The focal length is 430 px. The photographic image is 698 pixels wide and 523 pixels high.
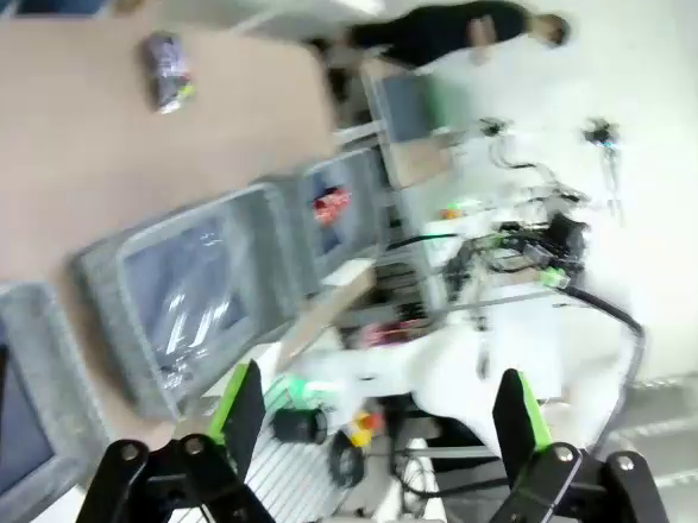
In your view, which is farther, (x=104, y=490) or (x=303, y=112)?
(x=303, y=112)

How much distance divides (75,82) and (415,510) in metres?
1.279

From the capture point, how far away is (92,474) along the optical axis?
0.356m

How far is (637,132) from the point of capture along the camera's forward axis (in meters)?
2.628

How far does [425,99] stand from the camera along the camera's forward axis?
1907mm

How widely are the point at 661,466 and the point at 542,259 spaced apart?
3101mm

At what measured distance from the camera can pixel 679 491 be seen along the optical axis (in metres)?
2.060

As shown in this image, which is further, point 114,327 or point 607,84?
point 607,84

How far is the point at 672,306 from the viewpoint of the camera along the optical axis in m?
2.883

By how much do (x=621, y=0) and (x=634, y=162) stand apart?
1.263m

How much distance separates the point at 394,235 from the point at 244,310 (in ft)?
4.832

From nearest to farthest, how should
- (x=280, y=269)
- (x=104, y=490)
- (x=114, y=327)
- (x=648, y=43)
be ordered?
(x=104, y=490) → (x=114, y=327) → (x=280, y=269) → (x=648, y=43)

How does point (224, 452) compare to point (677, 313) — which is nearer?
point (224, 452)

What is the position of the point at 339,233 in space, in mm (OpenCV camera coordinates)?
(-21, -62, 954)

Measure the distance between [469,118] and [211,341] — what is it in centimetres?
311.2

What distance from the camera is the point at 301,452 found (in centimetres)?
94.7

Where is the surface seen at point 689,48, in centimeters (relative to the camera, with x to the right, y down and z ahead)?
(252.0, -161.3, 219.0)

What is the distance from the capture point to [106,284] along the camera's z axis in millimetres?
388

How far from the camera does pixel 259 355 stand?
1.897 feet

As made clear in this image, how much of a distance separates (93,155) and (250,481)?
0.673 metres

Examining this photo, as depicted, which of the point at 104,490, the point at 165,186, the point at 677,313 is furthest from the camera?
the point at 677,313

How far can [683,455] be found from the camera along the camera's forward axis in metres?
2.322

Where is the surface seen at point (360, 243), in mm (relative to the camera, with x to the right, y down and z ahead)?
(27, -42, 975)
